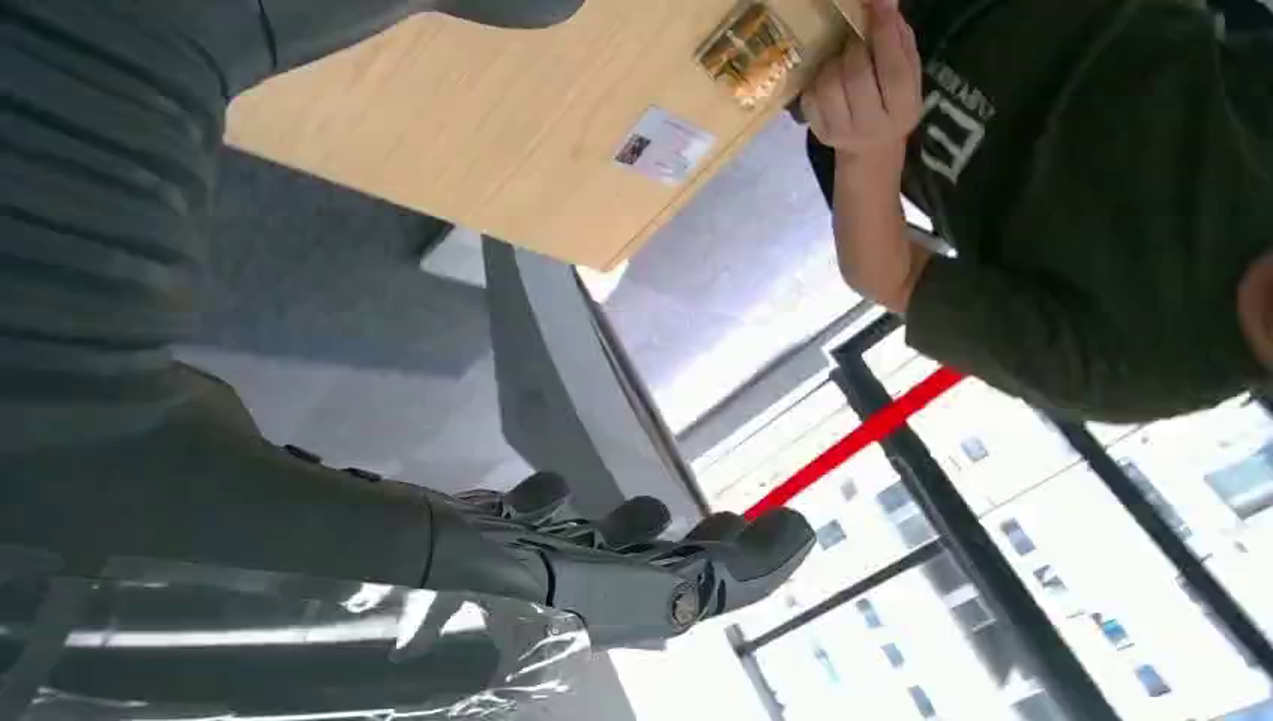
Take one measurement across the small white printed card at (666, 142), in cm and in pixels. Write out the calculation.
Actual size: about 5.3 cm
Opposite edges: (650, 177), (679, 118)
Size in the image = sqrt((679 - 650)^2 + (177 - 118)^2) = 66 px
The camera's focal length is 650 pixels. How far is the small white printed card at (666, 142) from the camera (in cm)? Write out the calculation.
Depth = focal length * actual size / size in the image = 650 * 5.3 / 66 = 52.2 cm
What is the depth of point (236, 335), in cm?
157.0
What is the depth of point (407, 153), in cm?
41.1
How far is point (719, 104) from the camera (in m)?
0.493
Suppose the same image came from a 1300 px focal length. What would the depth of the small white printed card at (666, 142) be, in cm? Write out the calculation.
Depth = focal length * actual size / size in the image = 1300 * 5.3 / 66 = 104.4 cm
